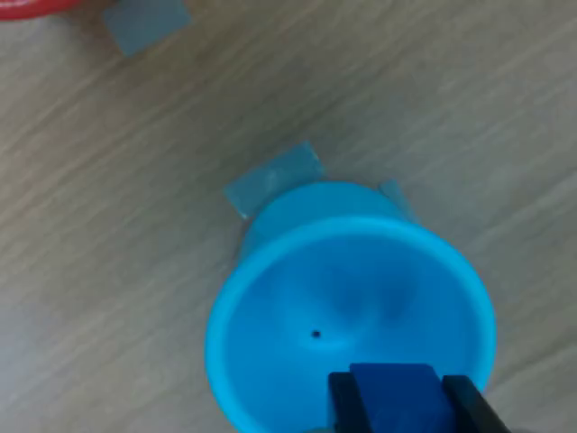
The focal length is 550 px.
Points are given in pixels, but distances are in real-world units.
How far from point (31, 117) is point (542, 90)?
0.216 metres

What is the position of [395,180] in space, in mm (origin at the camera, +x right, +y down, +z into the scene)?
(49, -17, 248)

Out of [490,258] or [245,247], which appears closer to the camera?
[245,247]

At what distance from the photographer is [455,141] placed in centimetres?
24.3

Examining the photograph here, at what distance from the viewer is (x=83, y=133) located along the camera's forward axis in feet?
0.774

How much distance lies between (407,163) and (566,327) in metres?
0.120

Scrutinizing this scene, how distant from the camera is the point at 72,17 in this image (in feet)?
0.724

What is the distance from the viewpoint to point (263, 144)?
0.240 meters

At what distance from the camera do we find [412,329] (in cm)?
24.2

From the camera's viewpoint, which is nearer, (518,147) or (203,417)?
(518,147)

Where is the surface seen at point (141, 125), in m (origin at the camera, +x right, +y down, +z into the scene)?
(-0.062, -0.039, 0.236)

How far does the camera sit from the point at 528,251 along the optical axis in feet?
0.861

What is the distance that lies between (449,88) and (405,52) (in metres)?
0.025

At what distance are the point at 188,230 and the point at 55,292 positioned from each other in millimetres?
70

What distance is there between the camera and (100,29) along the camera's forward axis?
0.730 feet

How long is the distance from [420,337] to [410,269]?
30 mm

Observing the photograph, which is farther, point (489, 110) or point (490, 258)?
point (490, 258)

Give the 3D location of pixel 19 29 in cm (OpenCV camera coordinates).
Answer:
(-10.7, -7.5, 22.1)

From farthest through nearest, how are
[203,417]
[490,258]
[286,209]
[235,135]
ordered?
[203,417], [490,258], [235,135], [286,209]

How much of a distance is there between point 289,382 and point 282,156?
9.8 cm

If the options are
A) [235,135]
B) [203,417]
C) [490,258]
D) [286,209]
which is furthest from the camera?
[203,417]

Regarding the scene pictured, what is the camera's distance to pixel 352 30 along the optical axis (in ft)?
0.742

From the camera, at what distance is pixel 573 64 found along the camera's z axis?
0.235 meters
